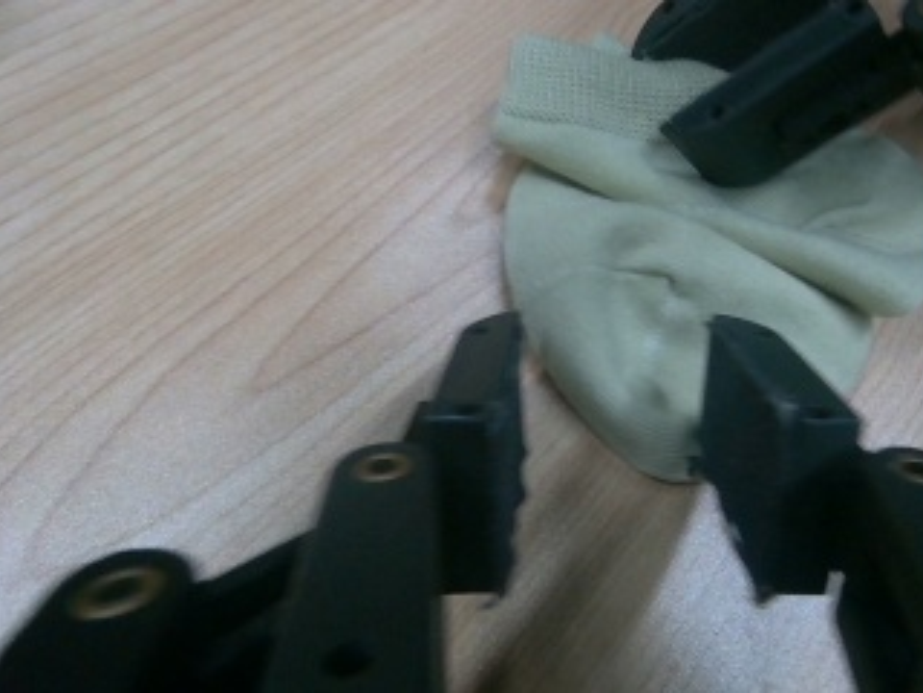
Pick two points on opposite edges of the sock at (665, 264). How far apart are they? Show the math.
Real span ≈ 7.6 cm
Edges: (509, 201), (867, 347)
Apparent span = √((867 − 509)² + (347 − 201)²) = 387 px
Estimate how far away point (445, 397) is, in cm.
7.3
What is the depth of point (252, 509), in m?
0.10
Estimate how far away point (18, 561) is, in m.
0.09
